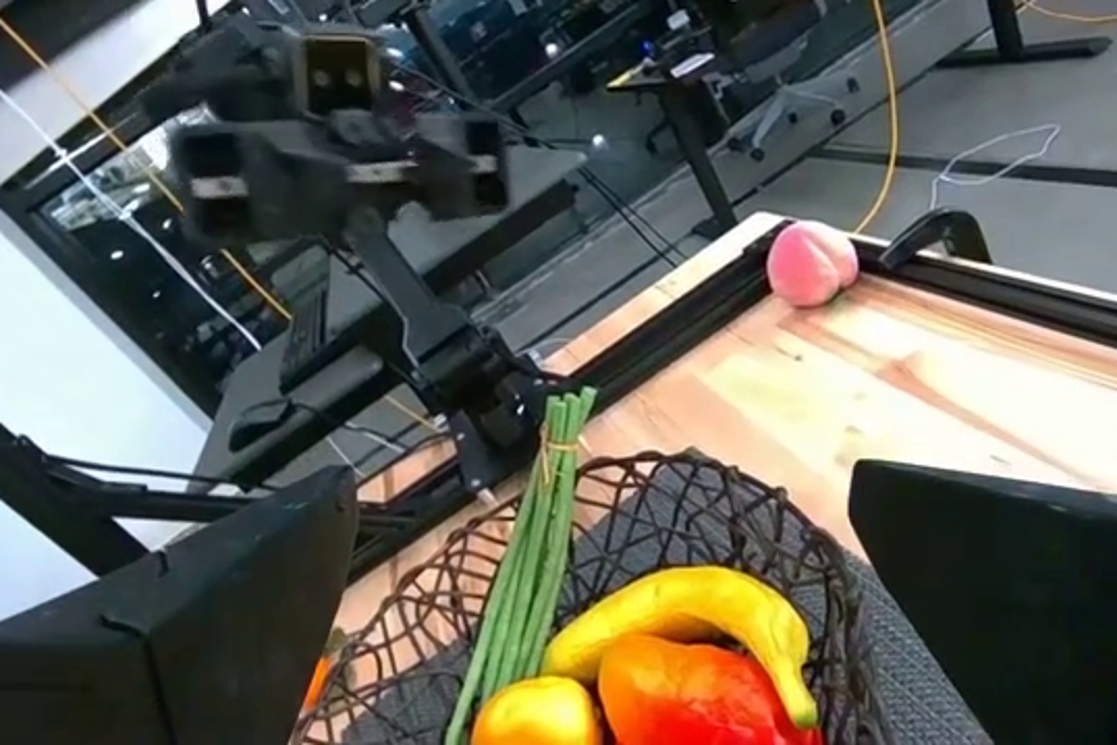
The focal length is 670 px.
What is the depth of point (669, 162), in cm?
382.4
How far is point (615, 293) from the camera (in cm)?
313.0
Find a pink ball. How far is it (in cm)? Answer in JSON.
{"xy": [810, 258], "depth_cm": 60.9}
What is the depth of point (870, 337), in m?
0.558
